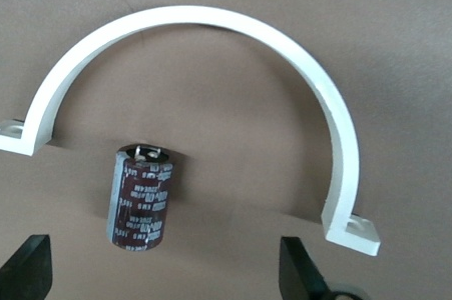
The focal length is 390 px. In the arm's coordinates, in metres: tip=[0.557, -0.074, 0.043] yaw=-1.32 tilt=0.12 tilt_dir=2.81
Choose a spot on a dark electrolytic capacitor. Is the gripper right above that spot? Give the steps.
Dark electrolytic capacitor: at (141, 197)
Spot straight below the gripper: (176, 206)
Error right in the picture ≈ -0.014 m
Error up in the picture ≈ 0.018 m
Picture right, in the arm's axes = (cos(yaw), sin(yaw)) = (cos(-1.32), sin(-1.32)) = (0.248, -0.969)
Picture up, in the arm's axes = (-sin(yaw), cos(yaw)) = (0.969, 0.248)
Move = error right × picture right + error up × picture up = -0.014 × (0.248, -0.969) + 0.018 × (0.969, 0.248) = (0.014, 0.018) m
New position = tip + move = (0.557, -0.074) + (0.014, 0.018) = (0.571, -0.056) m
Length of the move = √(0.014² + 0.018²) = 0.023 m
Lined up (within 0.02 m)? 0.023 ≥ 0.02, so no
